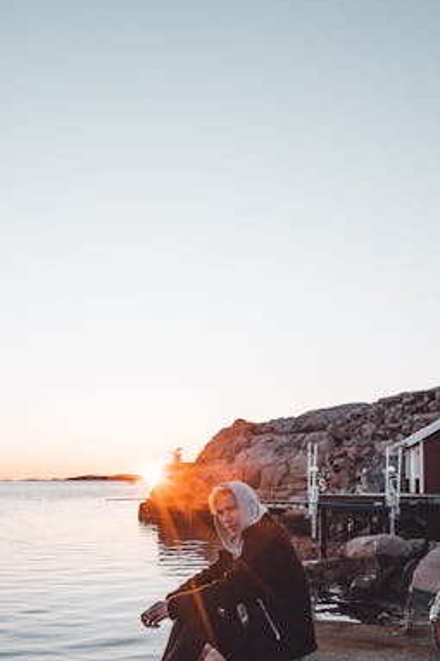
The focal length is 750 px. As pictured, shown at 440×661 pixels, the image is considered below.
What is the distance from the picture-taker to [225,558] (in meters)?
5.47

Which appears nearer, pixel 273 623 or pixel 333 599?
pixel 273 623

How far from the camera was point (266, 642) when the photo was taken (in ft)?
16.6

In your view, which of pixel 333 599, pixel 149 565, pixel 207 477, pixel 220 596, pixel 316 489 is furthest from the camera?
pixel 207 477

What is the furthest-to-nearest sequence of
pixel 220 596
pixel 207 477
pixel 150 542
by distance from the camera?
pixel 207 477 > pixel 150 542 > pixel 220 596

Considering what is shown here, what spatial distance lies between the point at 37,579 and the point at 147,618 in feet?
58.3

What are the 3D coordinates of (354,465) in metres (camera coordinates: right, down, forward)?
(11.45, 11.65, 63.40)

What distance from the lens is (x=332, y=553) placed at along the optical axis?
1234 inches

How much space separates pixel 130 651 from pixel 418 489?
2685cm

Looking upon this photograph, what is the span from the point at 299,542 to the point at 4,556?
13.3m

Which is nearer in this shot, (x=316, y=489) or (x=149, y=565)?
(x=149, y=565)

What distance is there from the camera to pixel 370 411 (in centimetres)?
6922

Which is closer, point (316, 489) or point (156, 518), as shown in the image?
point (316, 489)

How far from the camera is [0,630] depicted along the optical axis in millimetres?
13349

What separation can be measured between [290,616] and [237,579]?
48cm

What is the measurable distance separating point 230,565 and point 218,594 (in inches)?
15.1

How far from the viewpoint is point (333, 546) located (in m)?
33.3

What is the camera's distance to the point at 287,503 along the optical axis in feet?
126

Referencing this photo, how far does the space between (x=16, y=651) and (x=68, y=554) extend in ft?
64.0

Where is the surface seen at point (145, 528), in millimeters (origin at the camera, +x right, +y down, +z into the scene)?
(-5350, 14471, 52441)

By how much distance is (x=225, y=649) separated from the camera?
5.09 meters

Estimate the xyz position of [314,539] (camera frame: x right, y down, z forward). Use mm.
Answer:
(4264, 9383, 32622)

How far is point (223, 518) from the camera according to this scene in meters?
5.27
